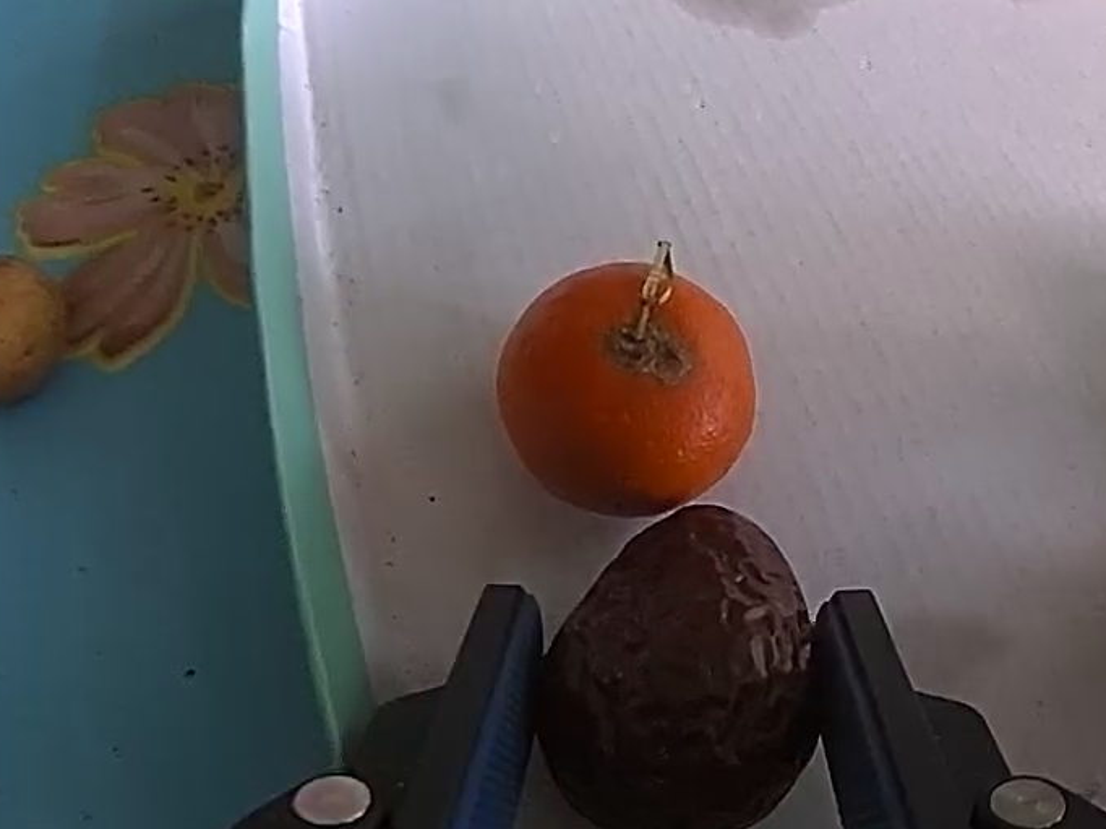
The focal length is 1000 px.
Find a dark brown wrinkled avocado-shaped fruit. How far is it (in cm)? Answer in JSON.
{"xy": [672, 698], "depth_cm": 10.5}
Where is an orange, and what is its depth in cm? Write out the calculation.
Position in the image: (628, 390)
Edges: (507, 430), (748, 349)
Size in the image = √((748 − 507)² + (430 − 349)²) = 254 px
Actual size ≈ 3.5 cm
Distance from the camera = focal length × actual size / size in the image = 1000 × 3.5 / 254 = 13.8 cm
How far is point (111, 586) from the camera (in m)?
0.134
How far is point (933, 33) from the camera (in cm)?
22.7
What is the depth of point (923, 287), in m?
0.181
